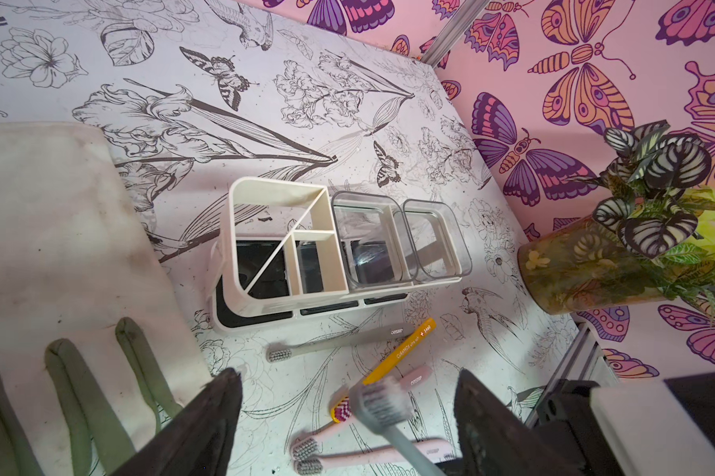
the pink brush @ 304,448 in-plane fingertip correction - 3.8 cm left; 16.6 cm down
hand-cam up/down offset from the gripper's centerline to the yellow brush @ 341,412 - 15.7 cm down
gap fingertips the grey brush @ 394,331 - 23.8 cm
TCP approach offset of the yellow brush @ 341,412 - 8.5 cm
